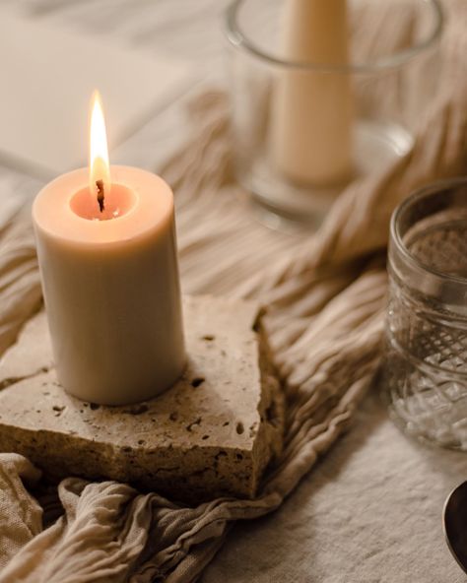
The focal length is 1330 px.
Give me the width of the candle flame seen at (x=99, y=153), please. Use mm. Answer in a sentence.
The breadth of the candle flame seen at (x=99, y=153) is about 6 mm.
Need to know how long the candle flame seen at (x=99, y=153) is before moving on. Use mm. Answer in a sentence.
In real life, the candle flame seen at (x=99, y=153) is about 41 mm long.
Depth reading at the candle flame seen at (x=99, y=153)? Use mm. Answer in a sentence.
Seen from the camera, the candle flame seen at (x=99, y=153) lies at a depth of 453 mm.
